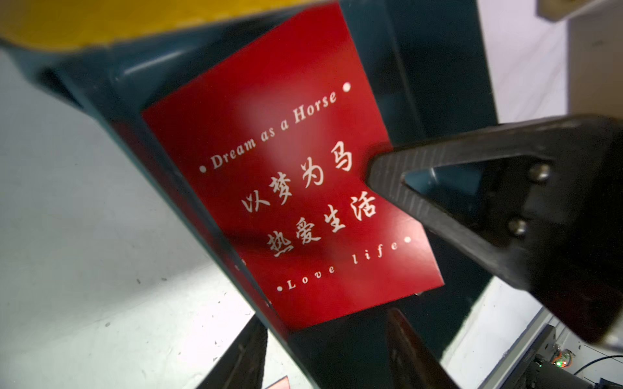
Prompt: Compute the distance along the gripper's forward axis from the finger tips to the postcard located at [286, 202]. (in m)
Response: 0.034 meters

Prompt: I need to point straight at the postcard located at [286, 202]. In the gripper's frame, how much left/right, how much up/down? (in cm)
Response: 1.7 centimeters to the left; 3.6 centimeters up

